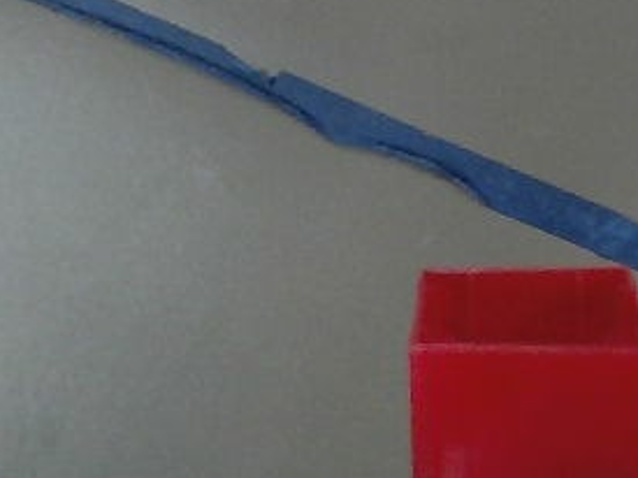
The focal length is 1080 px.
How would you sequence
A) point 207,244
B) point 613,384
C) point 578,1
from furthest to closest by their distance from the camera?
point 207,244, point 578,1, point 613,384

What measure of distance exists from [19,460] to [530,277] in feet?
0.478

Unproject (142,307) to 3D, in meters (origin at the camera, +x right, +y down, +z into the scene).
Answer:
(-0.038, 0.015, 0.242)

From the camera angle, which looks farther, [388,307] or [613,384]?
[388,307]

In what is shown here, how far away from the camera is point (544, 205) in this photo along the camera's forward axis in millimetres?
225

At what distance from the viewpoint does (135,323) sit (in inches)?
9.56

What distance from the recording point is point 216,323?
24.0cm

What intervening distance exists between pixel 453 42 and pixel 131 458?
116 mm

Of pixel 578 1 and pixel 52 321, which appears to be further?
pixel 52 321

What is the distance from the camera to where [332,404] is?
0.241 metres

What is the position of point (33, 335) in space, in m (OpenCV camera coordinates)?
(-0.061, 0.021, 0.246)

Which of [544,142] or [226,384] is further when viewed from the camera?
[226,384]

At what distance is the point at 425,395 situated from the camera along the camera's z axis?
5.15 inches

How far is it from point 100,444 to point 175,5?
0.098 metres

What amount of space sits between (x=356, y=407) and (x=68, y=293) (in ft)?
0.220

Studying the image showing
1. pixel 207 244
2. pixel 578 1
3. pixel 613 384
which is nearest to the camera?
pixel 613 384

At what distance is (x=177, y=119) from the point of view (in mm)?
231

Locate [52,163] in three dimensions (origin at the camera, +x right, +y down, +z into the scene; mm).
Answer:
(-56, -16, 237)

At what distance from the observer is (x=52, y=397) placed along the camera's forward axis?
0.817 feet

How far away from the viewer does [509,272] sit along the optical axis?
0.154 metres

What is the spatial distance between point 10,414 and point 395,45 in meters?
0.118

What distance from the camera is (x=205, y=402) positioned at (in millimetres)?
245

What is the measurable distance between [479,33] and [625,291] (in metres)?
0.088
